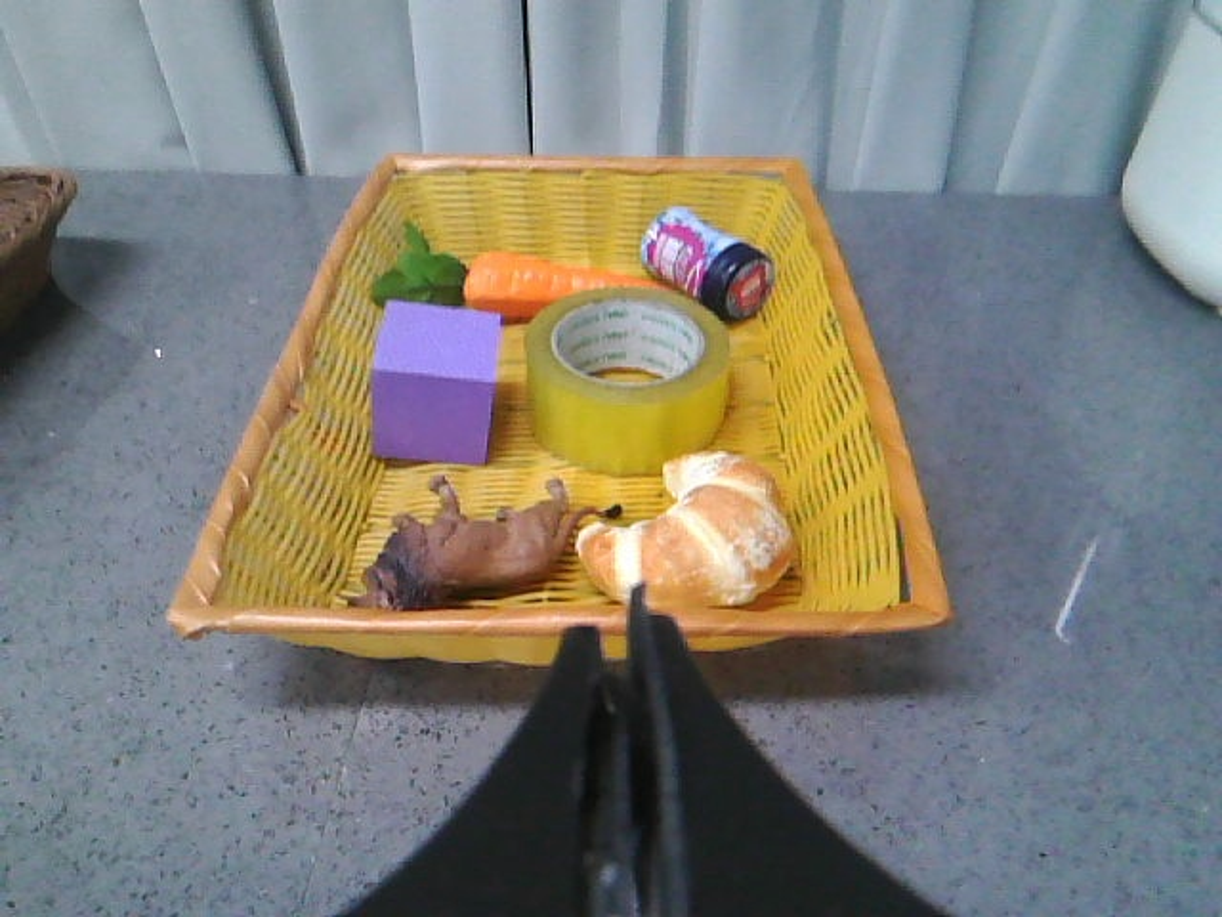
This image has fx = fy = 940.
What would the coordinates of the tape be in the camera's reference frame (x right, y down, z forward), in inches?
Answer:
(0.2, -0.2, 18.3)
